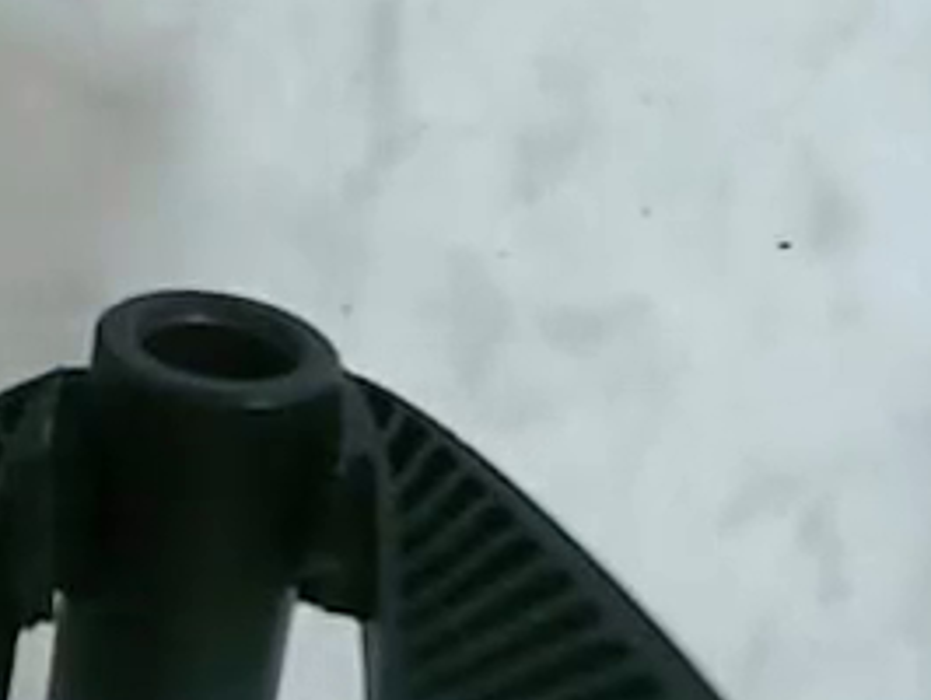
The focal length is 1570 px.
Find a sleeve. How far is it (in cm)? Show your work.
Position in the image: (190, 586)
Edges: (59, 507), (304, 582)
Size in the image = sqrt((304 - 59)**2 + (582 - 507)**2) = 256 px
Actual size ~ 2.0 cm
Depth = focal length * actual size / size in the image = 1570 * 2.0 / 256 = 12.3 cm
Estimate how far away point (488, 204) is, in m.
0.159
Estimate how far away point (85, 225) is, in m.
0.158
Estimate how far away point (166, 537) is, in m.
0.118
